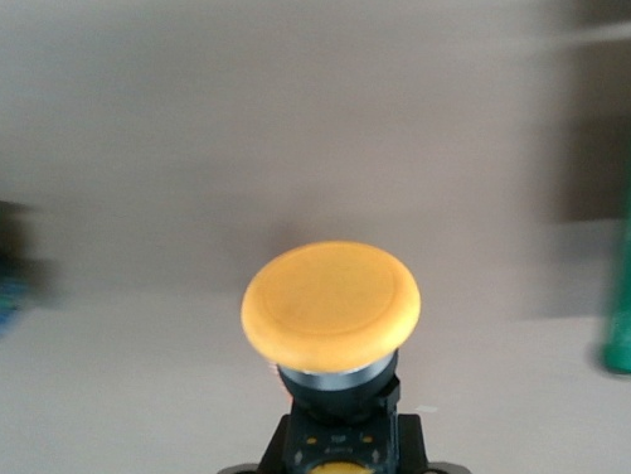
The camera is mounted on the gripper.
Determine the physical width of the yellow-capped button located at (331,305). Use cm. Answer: 4.1 cm
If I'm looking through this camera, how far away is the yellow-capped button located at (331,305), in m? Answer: 0.112 m
